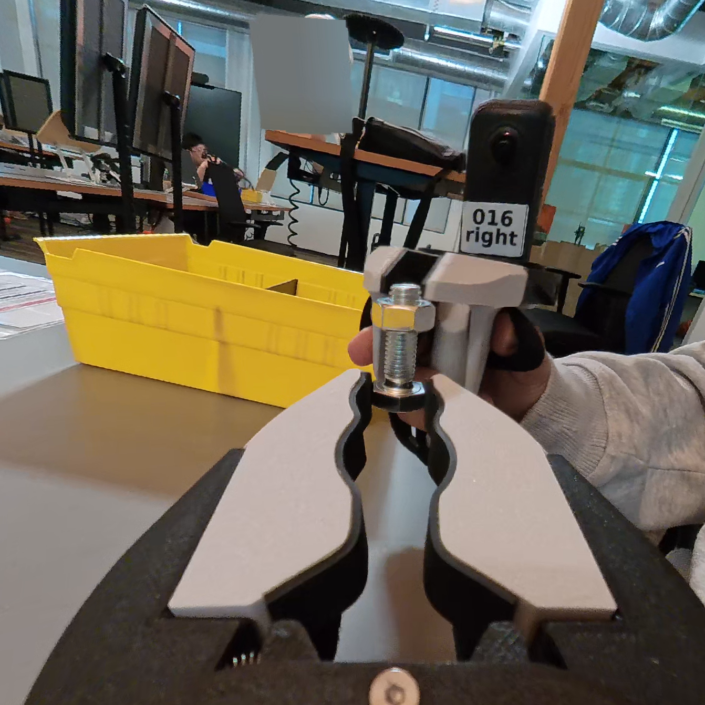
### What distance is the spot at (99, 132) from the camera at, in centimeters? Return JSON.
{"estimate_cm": 109.1}

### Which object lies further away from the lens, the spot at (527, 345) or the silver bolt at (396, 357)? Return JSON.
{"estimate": "spot at (527, 345)"}

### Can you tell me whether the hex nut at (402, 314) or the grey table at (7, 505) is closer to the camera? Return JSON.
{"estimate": "hex nut"}

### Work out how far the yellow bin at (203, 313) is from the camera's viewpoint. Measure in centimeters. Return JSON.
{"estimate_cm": 36.2}

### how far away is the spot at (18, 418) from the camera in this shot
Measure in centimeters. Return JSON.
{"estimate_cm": 31.5}

